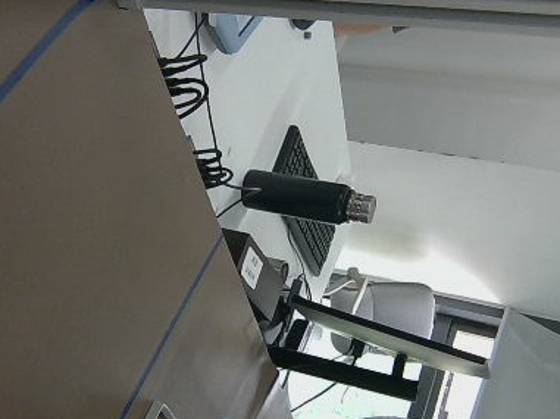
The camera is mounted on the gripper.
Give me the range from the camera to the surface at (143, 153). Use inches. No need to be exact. 28 inches
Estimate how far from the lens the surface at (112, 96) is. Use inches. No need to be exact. 25 inches
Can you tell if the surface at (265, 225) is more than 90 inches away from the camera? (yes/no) No
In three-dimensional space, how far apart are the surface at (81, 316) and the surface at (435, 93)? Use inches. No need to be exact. 85 inches
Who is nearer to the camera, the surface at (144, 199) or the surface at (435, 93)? The surface at (144, 199)
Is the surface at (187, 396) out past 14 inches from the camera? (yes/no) Yes
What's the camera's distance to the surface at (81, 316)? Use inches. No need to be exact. 26 inches
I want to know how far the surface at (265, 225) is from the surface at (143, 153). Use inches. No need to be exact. 25 inches
